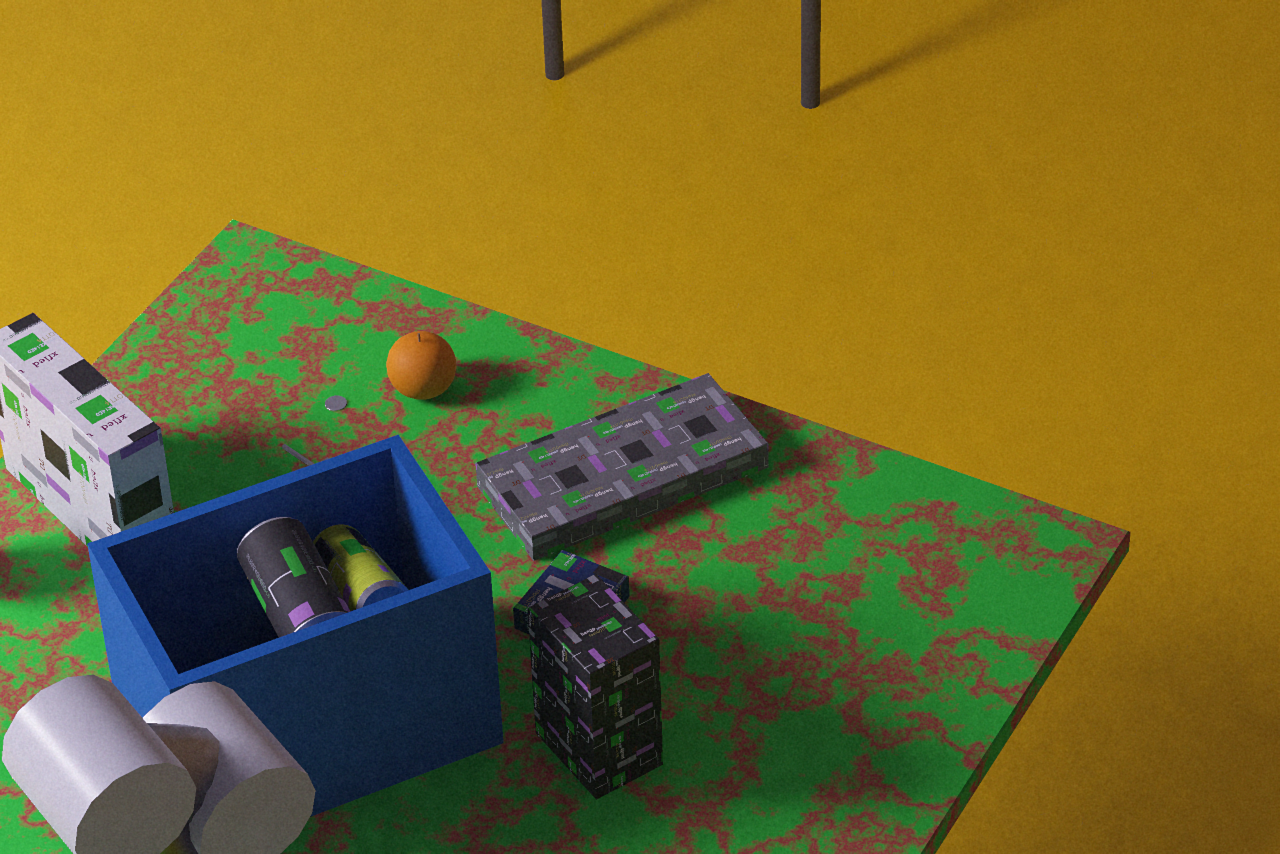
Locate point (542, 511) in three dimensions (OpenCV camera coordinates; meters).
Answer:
(-0.093, 0.081, 3.579)

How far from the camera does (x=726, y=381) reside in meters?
4.972

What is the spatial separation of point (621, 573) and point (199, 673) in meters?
0.502

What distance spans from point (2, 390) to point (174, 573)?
1.165 ft

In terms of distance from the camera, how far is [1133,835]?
172.14 inches

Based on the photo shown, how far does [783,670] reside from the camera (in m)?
3.463

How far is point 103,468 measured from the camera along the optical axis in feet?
11.390

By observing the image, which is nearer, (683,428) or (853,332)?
(683,428)

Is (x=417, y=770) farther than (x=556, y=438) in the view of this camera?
No

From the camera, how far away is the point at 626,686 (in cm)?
328.1

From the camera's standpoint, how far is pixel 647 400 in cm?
369.1

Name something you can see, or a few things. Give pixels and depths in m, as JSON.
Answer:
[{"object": "box", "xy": [596, 685], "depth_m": 3.255}]

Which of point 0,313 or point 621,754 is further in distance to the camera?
point 0,313

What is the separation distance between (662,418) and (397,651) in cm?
51.2

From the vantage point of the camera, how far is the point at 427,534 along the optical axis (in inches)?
132.19

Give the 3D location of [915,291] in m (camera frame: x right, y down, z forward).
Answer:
(0.376, -0.185, 5.097)

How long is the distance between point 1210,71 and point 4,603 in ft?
8.093

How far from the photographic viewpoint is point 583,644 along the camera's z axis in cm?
326.6
